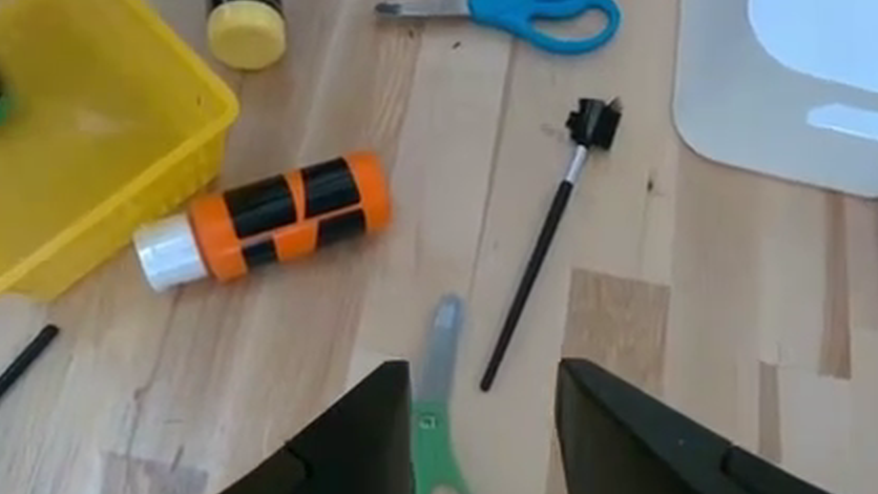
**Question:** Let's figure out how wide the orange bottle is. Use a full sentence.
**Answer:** The estimated width of the orange bottle is 1.2 in.

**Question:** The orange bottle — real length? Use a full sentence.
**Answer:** Lengthwise, the orange bottle comes in at around 3.9 in.

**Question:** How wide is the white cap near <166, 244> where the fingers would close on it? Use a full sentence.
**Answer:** Edge to edge, the white cap near <166, 244> spans 0.9 in.

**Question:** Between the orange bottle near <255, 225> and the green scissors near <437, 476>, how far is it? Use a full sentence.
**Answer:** The segment joining the green scissors near <437, 476> and the orange bottle near <255, 225> has a length of 4.8 in.

